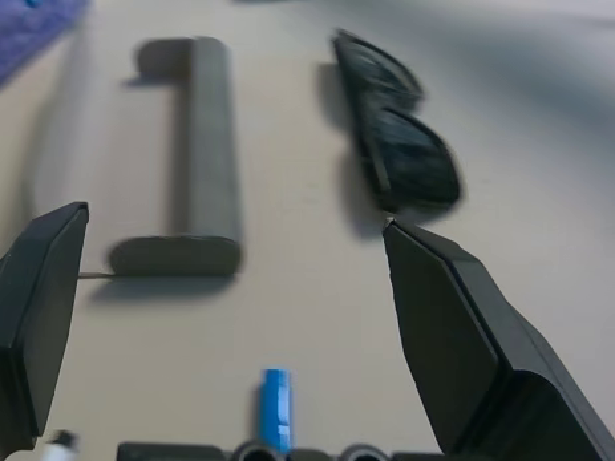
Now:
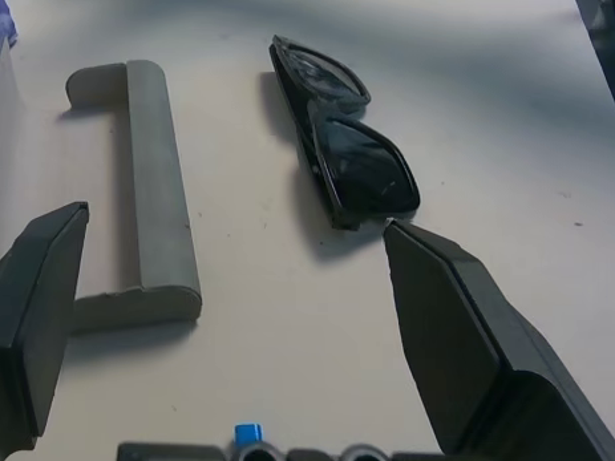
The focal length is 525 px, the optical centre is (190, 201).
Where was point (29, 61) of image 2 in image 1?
[101, 31]
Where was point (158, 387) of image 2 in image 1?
[195, 329]
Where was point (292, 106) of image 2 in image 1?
[348, 95]
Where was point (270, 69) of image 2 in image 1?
[330, 60]
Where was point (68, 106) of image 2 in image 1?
[135, 74]
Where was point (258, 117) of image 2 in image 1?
[313, 102]
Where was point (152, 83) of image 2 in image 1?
[215, 59]
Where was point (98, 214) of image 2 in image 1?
[152, 170]
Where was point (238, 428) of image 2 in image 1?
[268, 372]
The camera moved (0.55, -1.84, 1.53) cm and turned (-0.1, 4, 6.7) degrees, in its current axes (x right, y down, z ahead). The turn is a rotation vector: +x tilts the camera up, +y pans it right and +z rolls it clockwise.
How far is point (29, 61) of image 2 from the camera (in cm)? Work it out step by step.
Match in image 1: (101, 31)
Lens distortion: small
With the camera's turn undone = (101, 31) rotated by (0.1, -4, -6.7) degrees = (43, 41)
Disparity in y = 41 − 61 = -20 px
Pixels from centre = 41 − 201 = -160 px
Depth = (focal length × move down − pixels from centre × move ahead) / disparity = (525 × (-1.84) − (-160) × 1.53) / (-20) = (-966 − (-244.8)) / (-20) = -721.2 / (-20) = 36.1 cm
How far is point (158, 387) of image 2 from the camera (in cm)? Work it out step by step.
Match in image 1: (195, 329)
Lens distortion: small
With the camera's turn undone = (195, 329) rotated by (0.1, -4, -6.7) degrees = (173, 329)
Disparity in y = 329 − 387 = -58 px
Pixels from centre = 329 − 201 = 128 px
Depth = (focal length × move down − pixels from centre × move ahead) / disparity = (525 × (-1.84) − 128 × 1.53) / (-58) = (-966 − 195.84) / (-58) = -1161.84 / (-58) = 20.0 cm
